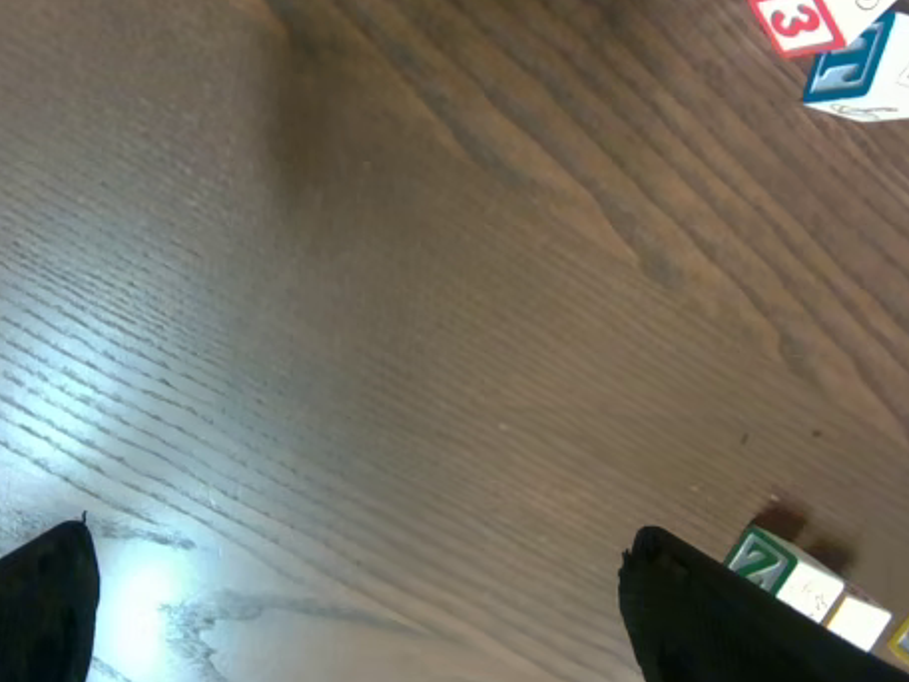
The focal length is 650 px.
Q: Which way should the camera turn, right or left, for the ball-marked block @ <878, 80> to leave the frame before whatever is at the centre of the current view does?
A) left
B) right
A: A) left
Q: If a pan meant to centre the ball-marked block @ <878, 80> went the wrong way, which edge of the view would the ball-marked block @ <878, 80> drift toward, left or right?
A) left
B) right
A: B) right
